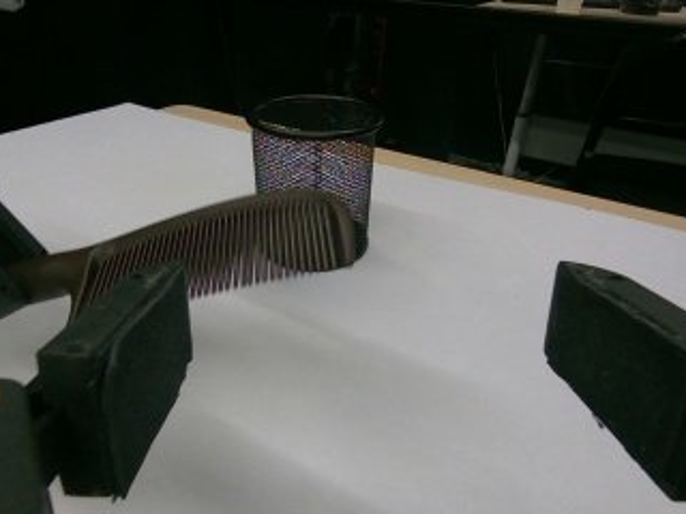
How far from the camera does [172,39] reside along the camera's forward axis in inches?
56.62

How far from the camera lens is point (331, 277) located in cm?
31.7

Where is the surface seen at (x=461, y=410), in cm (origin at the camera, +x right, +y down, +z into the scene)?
(5.8, 7.5, 23.0)

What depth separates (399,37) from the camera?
72.40 inches

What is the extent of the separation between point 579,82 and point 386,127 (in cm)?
76.2

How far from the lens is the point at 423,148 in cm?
199.6

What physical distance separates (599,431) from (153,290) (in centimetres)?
22.3

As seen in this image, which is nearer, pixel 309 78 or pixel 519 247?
pixel 519 247

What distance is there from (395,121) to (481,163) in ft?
1.439

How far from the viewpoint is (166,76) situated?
1516 mm

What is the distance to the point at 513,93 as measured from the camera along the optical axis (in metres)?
1.927

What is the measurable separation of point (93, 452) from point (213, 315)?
219 millimetres

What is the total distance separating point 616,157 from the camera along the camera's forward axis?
115.8 centimetres

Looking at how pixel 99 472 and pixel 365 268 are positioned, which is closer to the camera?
pixel 99 472

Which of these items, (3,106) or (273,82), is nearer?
(3,106)

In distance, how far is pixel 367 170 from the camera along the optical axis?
11.96 inches

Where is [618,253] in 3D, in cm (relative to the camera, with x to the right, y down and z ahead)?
(20.9, -0.2, 35.9)
